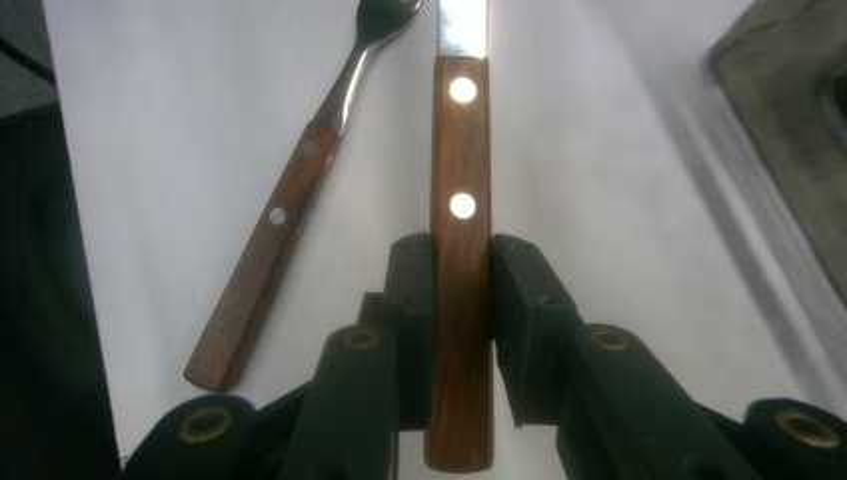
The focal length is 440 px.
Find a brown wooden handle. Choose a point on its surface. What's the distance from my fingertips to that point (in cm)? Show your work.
Where the fingertips would meet: pixel (457, 266), depth ~ 11.2 cm
Brown wooden handle: pixel (228, 339), depth ~ 14.2 cm
Ahead = object depth - fingertip depth = 14.2 - 11.2 = 3.0 cm
Right of the fingertips ~ -7.2 cm
Down from the fingertips ~ 2.6 cm
Distance = sqrt(ahead**2 + right**2 + down**2) = sqrt(3.0**2 + (-7.2)**2 + 2.6**2) = 8.2 cm
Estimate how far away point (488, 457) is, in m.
0.086
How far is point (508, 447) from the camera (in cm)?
14.0
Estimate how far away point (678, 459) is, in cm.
4.5
